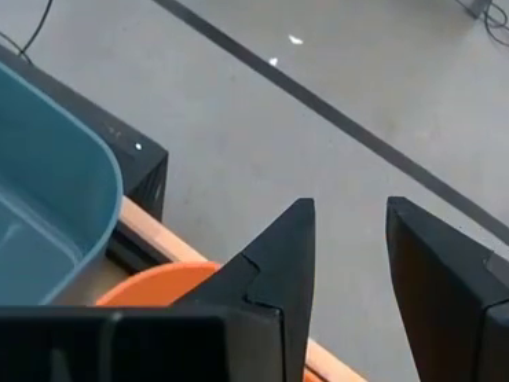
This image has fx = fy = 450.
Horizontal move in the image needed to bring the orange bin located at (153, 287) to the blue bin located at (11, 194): left.
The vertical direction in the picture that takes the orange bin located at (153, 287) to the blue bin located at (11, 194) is up.
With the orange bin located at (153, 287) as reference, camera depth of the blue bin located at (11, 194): farther.
